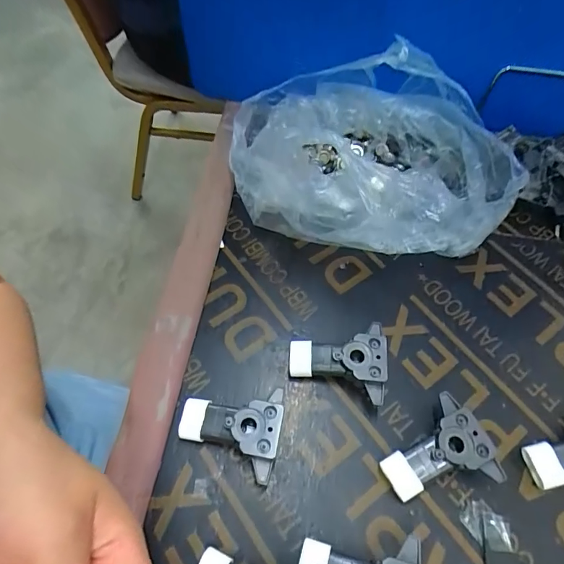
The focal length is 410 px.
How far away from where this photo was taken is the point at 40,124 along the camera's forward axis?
1.347 metres

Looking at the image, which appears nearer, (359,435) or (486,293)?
(359,435)

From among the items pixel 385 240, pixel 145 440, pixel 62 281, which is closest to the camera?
pixel 145 440

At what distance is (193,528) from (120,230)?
0.973 meters

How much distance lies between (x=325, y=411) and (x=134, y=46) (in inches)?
32.86

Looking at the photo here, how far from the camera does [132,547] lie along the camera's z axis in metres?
0.188

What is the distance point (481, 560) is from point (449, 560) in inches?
0.72

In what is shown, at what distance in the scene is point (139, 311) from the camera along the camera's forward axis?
1085mm

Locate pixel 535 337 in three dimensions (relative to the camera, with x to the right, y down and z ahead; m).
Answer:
(0.198, 0.043, 0.319)

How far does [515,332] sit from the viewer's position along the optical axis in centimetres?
32.1

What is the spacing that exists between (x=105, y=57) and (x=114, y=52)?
2.5cm

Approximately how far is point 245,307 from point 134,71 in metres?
0.761

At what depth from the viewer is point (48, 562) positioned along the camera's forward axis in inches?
6.50

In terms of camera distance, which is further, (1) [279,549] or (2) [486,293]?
(2) [486,293]

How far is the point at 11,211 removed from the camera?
47.49 inches

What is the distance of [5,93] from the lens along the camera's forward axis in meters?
1.354

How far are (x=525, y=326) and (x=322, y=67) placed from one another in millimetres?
278

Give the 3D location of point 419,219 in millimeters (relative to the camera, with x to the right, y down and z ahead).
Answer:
(91, -41, 269)

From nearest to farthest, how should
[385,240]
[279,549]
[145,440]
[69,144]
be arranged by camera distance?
1. [279,549]
2. [145,440]
3. [385,240]
4. [69,144]

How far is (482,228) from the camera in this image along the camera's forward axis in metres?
0.310

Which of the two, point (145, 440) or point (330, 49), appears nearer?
point (145, 440)

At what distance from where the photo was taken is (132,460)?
261 mm

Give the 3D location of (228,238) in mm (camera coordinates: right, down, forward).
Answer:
(-46, -37, 347)
